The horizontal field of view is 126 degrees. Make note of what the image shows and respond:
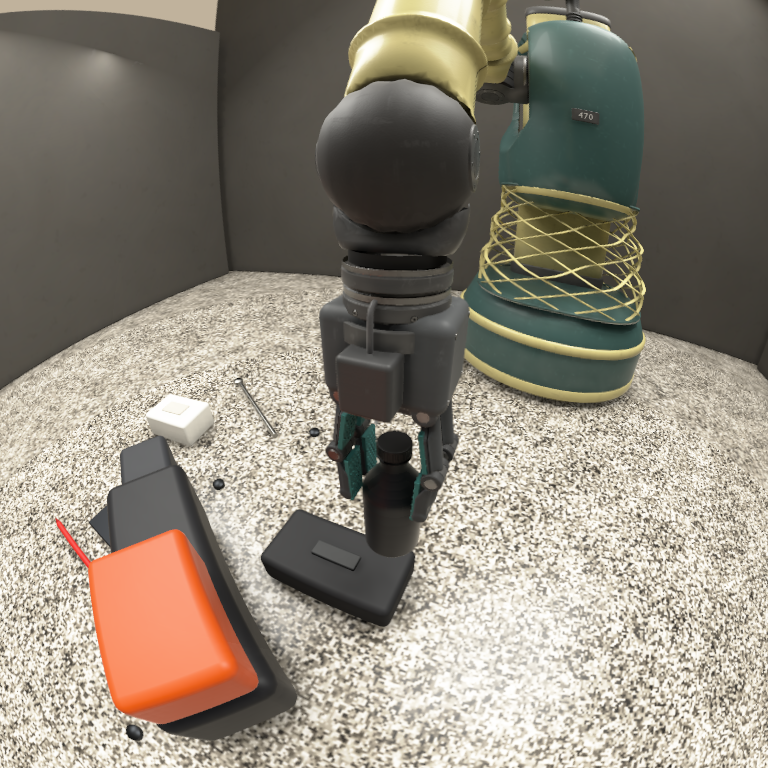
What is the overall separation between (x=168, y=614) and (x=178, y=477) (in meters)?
0.245

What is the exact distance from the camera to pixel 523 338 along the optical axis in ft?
2.399

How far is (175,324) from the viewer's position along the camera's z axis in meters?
1.230

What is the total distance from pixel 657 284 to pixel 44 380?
2468 millimetres

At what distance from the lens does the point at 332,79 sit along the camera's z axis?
3.943 feet

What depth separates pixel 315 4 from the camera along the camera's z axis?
973 millimetres

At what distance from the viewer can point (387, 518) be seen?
0.891 feet

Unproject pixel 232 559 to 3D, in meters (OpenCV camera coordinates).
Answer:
(-0.219, 0.254, 0.428)

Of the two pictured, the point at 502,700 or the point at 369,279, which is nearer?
the point at 369,279

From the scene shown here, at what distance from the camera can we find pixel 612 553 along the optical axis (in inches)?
16.42

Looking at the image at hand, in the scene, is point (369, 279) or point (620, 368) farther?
point (620, 368)

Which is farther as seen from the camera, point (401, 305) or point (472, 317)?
point (472, 317)

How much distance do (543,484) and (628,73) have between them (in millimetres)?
908

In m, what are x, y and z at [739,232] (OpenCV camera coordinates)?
(1.511, -0.644, 0.822)

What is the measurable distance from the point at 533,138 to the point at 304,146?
1.287 meters

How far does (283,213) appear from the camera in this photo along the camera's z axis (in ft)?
5.484

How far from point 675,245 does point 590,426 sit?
1053 millimetres

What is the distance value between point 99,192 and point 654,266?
242.3 centimetres

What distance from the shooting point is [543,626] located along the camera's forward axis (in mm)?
339

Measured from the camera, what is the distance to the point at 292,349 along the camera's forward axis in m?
1.008

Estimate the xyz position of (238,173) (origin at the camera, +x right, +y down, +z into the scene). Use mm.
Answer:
(-838, -1213, 1638)

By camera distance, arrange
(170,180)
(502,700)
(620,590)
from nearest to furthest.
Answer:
(502,700), (620,590), (170,180)

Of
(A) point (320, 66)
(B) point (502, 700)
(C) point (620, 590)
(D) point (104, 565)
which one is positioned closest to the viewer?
(D) point (104, 565)
